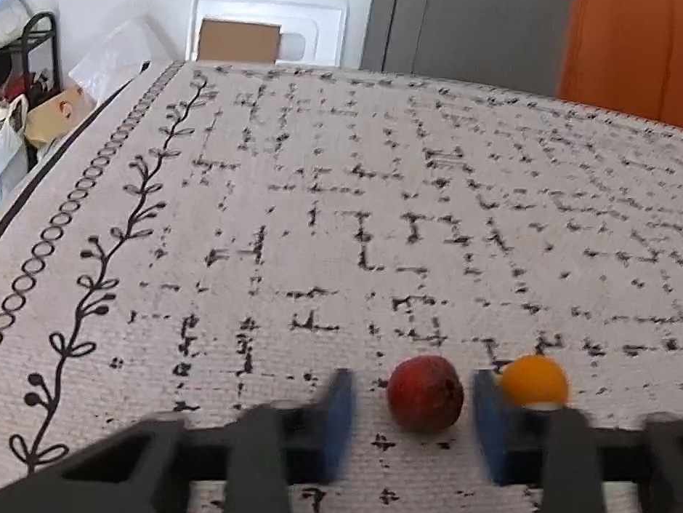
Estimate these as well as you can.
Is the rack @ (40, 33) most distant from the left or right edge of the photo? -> right
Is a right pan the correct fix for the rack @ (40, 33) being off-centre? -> no
